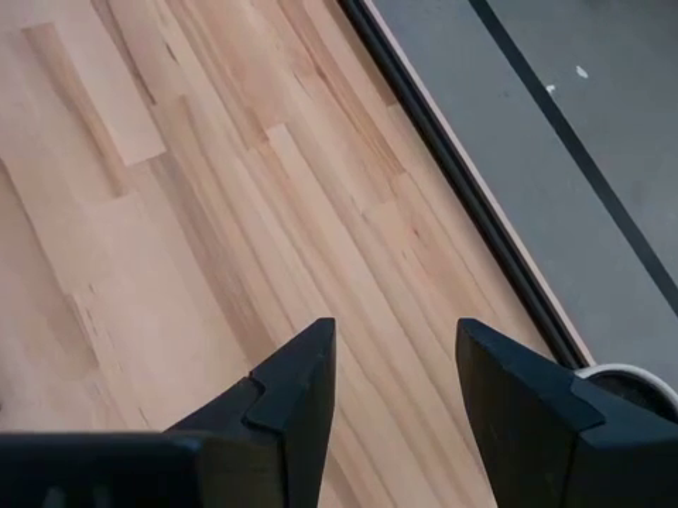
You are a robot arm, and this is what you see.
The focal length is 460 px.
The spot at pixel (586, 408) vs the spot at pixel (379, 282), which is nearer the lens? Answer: The spot at pixel (586, 408)
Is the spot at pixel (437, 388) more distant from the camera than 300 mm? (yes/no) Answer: Yes
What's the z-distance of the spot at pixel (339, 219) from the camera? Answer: 473 mm
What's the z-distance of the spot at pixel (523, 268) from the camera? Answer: 478 mm
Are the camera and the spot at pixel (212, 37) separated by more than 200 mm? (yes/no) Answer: Yes
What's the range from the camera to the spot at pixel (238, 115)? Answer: 484 mm
